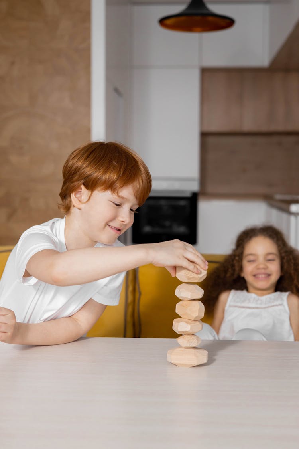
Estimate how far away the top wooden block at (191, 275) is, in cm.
76.5
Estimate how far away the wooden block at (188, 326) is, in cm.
77.6
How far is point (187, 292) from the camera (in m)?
0.772
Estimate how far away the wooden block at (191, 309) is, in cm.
77.4
